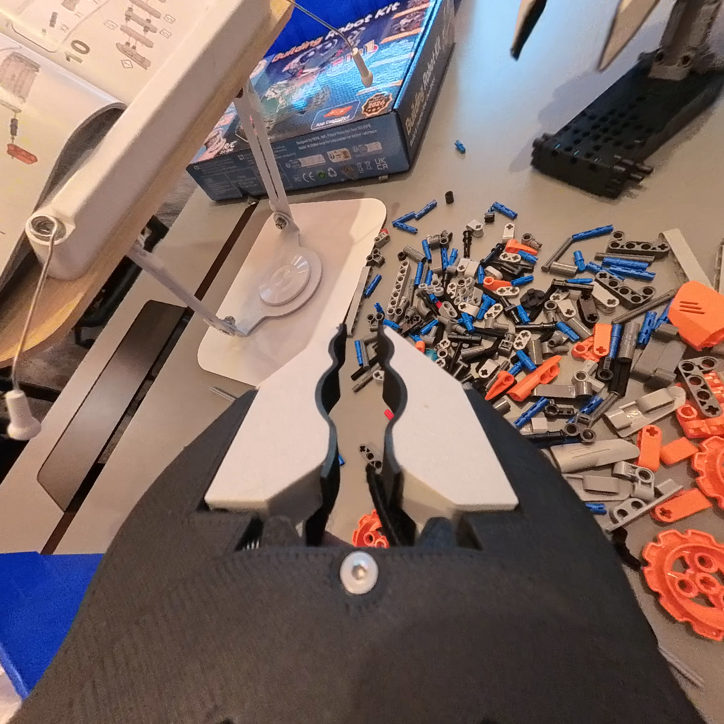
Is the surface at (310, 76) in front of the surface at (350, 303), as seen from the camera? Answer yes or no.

no

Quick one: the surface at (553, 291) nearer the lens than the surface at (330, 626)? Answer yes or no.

no

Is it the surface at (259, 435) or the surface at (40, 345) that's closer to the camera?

the surface at (259, 435)

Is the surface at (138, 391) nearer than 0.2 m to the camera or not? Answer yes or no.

no

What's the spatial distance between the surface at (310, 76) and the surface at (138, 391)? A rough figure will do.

0.43 m

